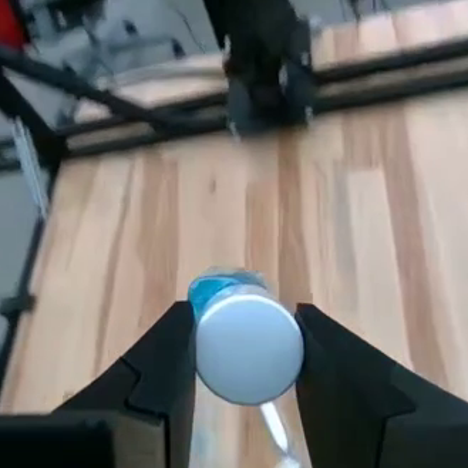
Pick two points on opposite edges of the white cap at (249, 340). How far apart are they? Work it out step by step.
Real span ≈ 2.2 cm
Edges: (249, 293), (249, 404)
Span in pixels = 404 − 293 = 111 px
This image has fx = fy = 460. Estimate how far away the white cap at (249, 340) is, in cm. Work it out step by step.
Distance from the camera = focal length × real span ÷ span in pixels = 460 × 2.2 ÷ 111 = 9.1 cm
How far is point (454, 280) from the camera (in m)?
0.48
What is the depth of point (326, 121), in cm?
63.6
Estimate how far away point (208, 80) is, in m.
0.75
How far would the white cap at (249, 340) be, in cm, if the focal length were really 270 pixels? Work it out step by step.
Distance from the camera = focal length × real span ÷ span in pixels = 270 × 2.2 ÷ 111 = 5.4 cm
